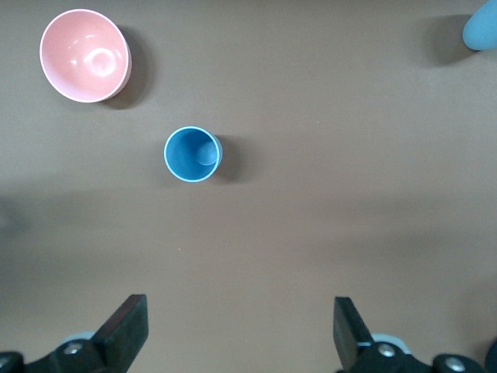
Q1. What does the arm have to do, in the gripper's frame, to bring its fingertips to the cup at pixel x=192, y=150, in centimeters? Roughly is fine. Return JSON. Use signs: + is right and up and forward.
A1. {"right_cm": -11, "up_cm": 8, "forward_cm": 39}

